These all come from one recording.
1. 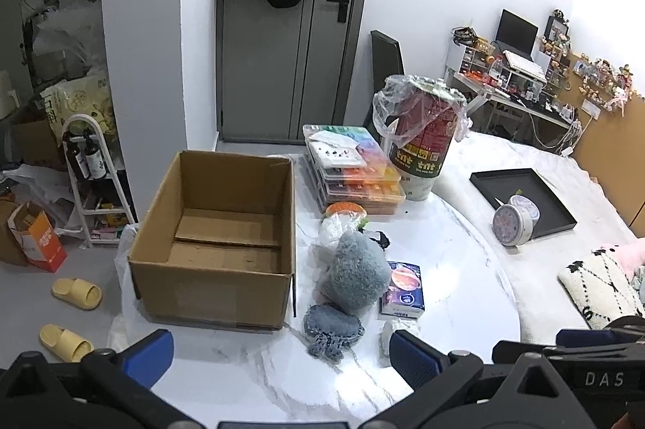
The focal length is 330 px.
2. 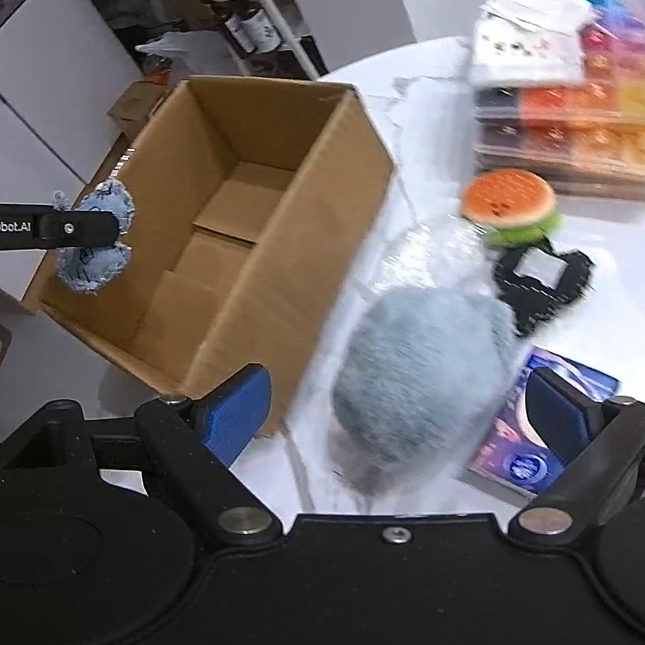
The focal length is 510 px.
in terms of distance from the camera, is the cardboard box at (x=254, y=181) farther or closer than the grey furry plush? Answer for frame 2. farther
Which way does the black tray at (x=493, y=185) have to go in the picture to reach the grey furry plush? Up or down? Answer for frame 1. down
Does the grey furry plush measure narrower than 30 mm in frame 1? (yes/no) no
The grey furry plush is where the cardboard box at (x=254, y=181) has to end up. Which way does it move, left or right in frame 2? right
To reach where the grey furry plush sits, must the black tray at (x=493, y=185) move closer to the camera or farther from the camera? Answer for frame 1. closer
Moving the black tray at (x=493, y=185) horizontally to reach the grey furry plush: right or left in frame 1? left
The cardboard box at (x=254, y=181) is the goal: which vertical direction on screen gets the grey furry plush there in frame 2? up
